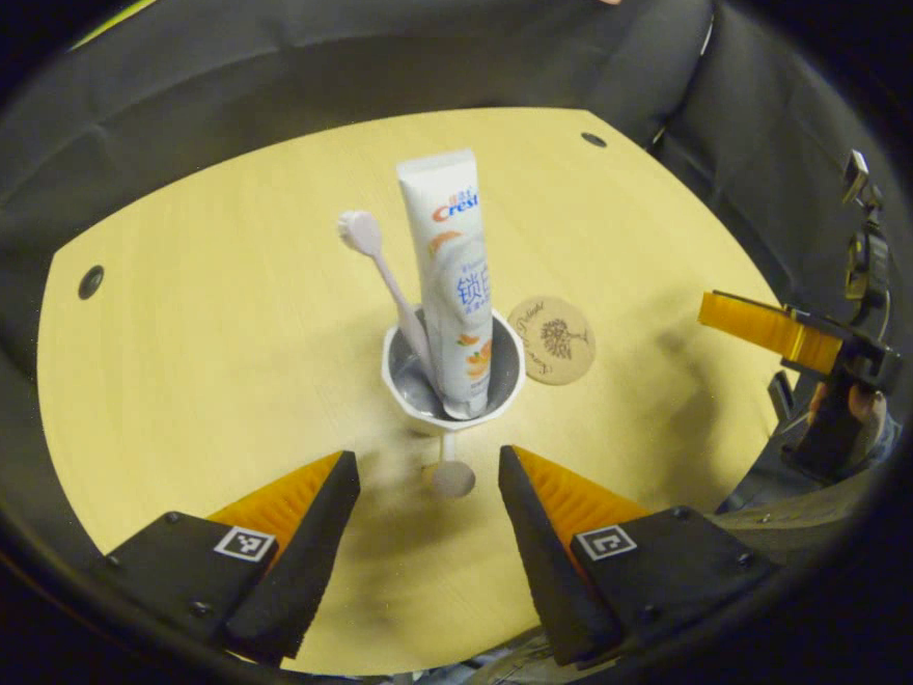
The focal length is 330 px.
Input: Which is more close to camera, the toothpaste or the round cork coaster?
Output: The toothpaste.
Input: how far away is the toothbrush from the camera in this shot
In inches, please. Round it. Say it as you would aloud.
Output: Five inches.
